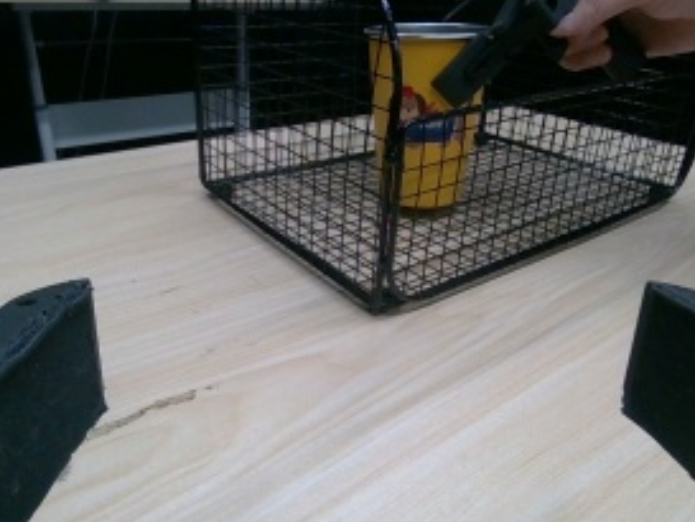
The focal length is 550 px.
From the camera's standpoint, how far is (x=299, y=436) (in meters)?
0.211

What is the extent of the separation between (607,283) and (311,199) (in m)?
0.206

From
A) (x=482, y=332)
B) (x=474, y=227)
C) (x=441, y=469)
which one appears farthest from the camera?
(x=474, y=227)

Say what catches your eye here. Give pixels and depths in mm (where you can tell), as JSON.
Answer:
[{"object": "cup", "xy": [428, 123]}, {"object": "basket", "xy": [385, 291], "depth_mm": 296}]

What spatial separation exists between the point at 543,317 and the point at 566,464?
3.99 inches

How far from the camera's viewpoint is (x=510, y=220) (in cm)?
39.7

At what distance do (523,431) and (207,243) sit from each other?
8.60 inches

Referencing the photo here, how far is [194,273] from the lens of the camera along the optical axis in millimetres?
314

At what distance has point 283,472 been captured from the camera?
7.66 inches

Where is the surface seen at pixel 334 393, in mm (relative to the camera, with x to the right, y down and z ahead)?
(-6, 56, 233)

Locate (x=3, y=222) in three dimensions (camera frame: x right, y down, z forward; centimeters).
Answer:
(-22.9, -2.5, 35.3)

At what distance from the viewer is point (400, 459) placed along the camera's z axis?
0.204 m

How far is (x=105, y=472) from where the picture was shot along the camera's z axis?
188mm

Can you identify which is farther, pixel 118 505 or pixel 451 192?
pixel 451 192

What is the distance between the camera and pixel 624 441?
219 mm

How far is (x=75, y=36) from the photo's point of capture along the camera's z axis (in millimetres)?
1640

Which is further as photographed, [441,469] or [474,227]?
[474,227]

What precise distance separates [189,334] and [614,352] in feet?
0.670
